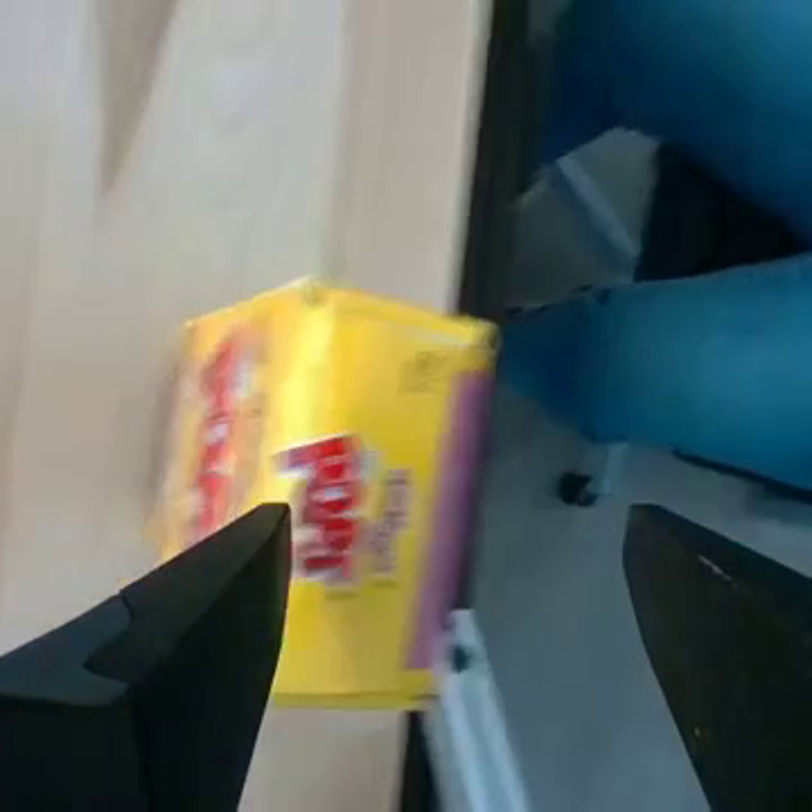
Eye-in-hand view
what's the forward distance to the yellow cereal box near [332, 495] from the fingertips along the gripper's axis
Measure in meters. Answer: That'd be 0.015 m.
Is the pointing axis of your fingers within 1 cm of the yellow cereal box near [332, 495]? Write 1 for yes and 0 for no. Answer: 0
